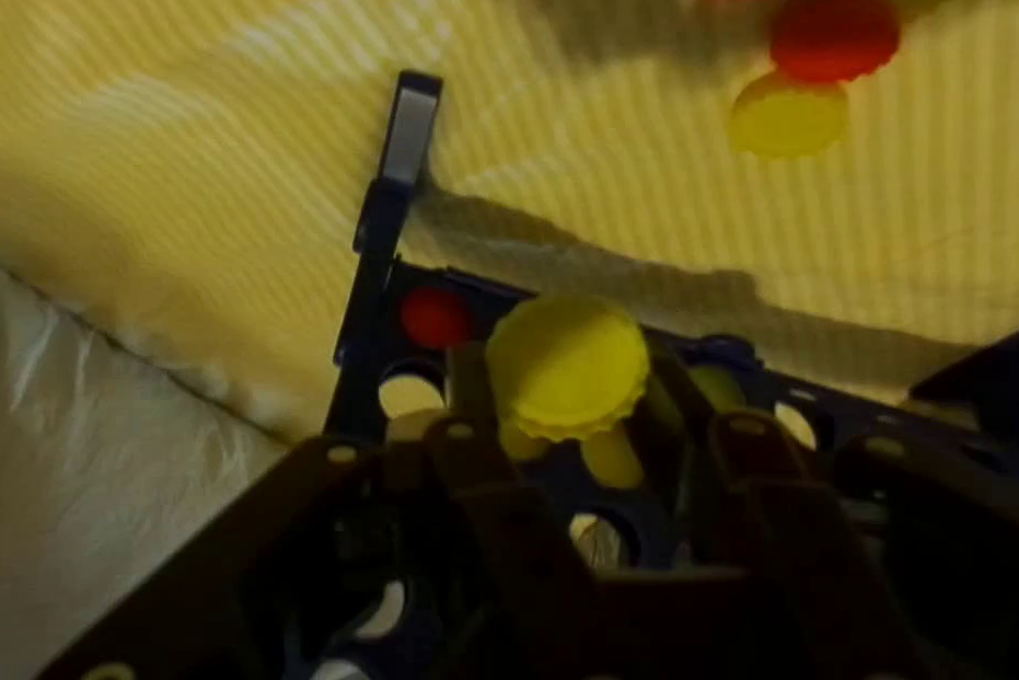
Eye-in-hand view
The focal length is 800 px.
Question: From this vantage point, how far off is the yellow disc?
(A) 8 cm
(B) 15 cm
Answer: (B)

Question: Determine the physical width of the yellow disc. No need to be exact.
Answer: 3 cm

